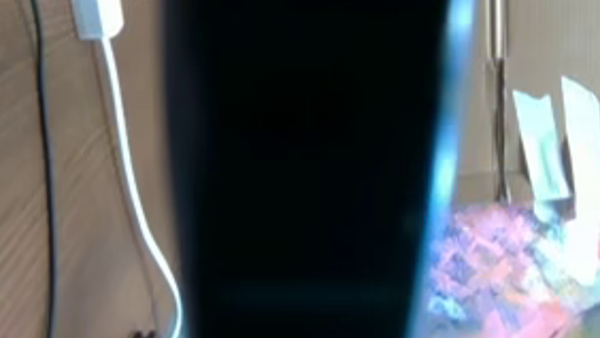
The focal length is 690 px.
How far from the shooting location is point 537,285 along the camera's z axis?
1.114 m

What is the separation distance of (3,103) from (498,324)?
3.014 feet

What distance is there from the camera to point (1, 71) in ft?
1.433

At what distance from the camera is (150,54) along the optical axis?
2.535ft

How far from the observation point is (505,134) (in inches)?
40.33

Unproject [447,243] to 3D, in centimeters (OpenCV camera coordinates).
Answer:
(23.0, 11.6, 109.4)

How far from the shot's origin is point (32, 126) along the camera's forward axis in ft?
1.563

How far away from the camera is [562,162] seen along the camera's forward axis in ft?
3.402

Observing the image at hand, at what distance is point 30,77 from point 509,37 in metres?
0.701

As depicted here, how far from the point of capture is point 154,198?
2.461 ft

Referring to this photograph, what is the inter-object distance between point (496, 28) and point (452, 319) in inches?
18.78

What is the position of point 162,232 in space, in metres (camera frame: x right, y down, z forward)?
(-0.152, 0.070, 0.767)

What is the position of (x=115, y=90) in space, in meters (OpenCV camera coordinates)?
(-0.167, -0.072, 0.622)

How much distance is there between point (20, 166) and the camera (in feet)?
1.494

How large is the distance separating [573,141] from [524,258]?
0.661 ft

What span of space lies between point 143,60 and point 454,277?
0.625 m

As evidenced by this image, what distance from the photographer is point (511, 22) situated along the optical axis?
0.965m
